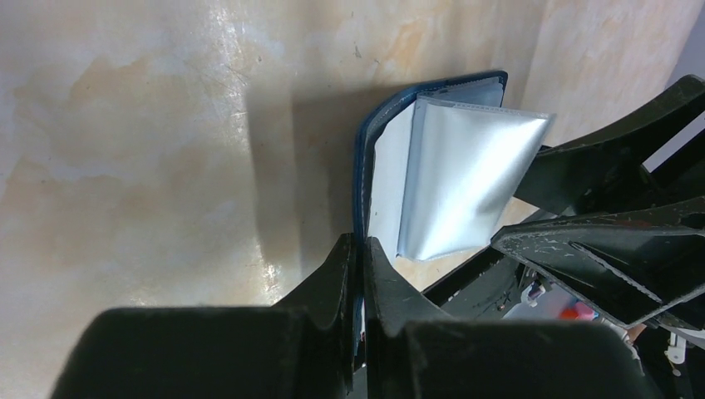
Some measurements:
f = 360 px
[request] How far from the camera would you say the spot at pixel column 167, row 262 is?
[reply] 0.128 m
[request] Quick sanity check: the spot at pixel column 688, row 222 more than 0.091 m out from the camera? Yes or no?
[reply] Yes
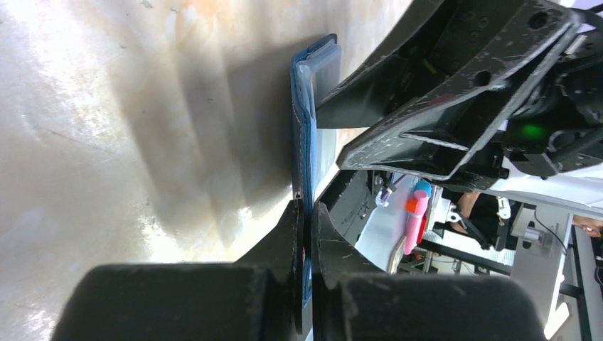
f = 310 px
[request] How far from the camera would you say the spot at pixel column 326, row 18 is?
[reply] 0.220 m
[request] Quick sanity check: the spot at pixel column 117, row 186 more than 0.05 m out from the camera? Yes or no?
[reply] Yes
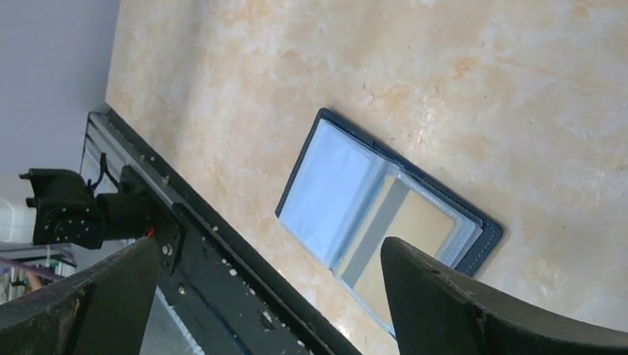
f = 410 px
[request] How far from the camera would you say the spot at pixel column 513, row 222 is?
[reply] 0.231 m
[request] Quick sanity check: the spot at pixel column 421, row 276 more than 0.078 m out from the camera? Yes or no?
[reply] Yes
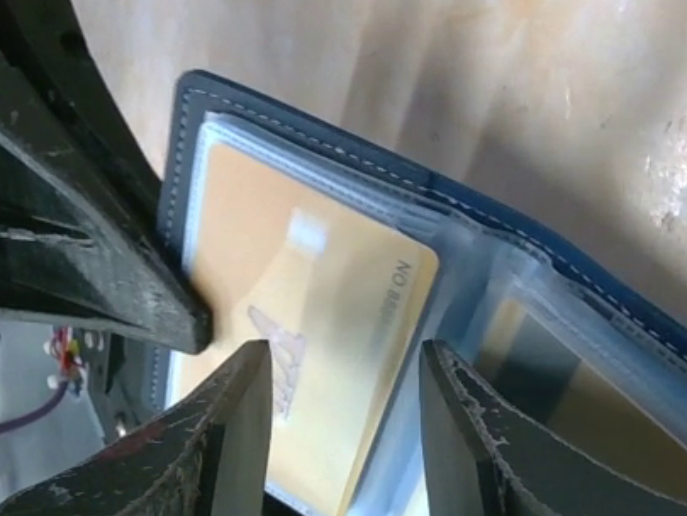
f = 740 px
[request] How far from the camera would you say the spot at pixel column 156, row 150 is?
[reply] 0.349 m
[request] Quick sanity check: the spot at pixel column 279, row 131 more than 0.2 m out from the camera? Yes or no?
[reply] No
